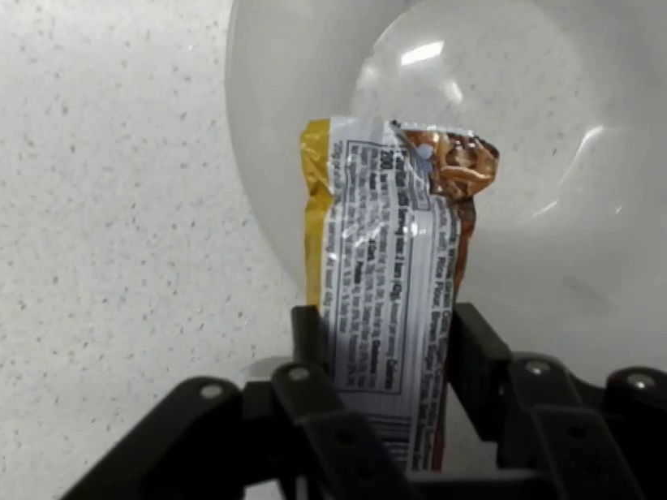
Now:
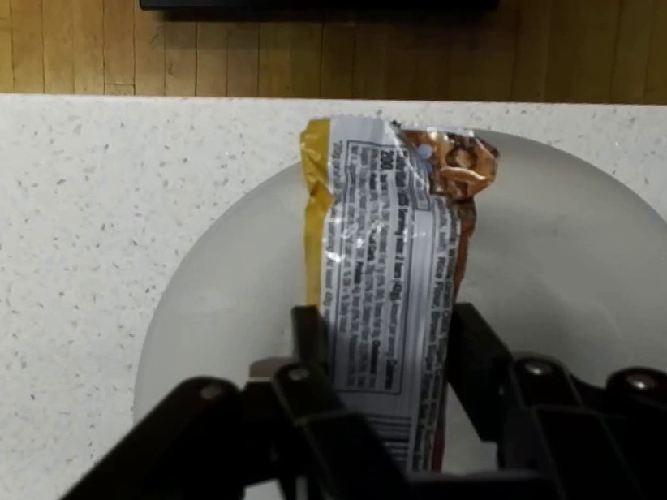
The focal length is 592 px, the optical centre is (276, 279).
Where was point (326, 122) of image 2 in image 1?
moved
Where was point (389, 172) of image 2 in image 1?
moved
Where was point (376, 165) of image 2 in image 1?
moved
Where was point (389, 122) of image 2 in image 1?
moved
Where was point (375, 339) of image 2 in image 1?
moved
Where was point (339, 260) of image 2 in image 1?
moved
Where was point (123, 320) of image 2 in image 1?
[178, 62]
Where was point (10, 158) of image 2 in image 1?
out of view
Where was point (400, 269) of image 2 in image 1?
moved
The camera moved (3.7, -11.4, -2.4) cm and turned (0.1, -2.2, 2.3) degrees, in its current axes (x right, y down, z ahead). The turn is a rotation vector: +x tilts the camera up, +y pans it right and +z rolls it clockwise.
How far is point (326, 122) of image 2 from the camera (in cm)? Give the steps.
Match in image 1: it moved, so can't triangulate
Estimated depth ≈ 15.8 cm
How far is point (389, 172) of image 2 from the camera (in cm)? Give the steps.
Match in image 1: it moved, so can't triangulate
Estimated depth ≈ 15.2 cm
